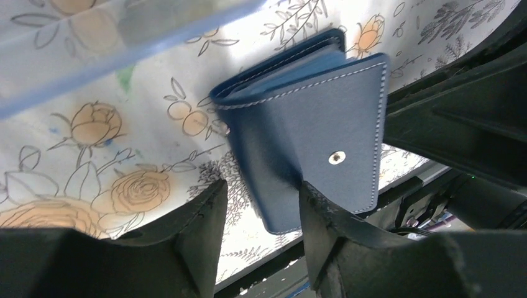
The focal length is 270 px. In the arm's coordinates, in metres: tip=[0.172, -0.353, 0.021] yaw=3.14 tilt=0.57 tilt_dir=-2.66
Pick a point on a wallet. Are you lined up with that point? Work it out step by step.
Wallet: at (301, 107)
Spot straight below the gripper: (260, 185)
Gap right in the image ≈ 0.016 m
Gap up in the image ≈ 0.049 m
Image right, in the arm's axes = (cos(yaw), sin(yaw)) = (cos(3.14), sin(3.14)) = (-1.000, 0.002)
Image up, in the arm's axes = (-sin(yaw), cos(yaw)) = (-0.002, -1.000)
Move = gap right * image right + gap up * image up = 0.016 * (-1.000, 0.002) + 0.049 * (-0.002, -1.000) = (-0.016, -0.049) m
Target = tip + move = (0.172, -0.353) + (-0.016, -0.049) = (0.156, -0.402) m
Distance to move = sqrt((-0.016)^2 + (-0.049)^2) = 0.052 m
Lined up (within 0.02 m)? 0.052 >= 0.02, so no
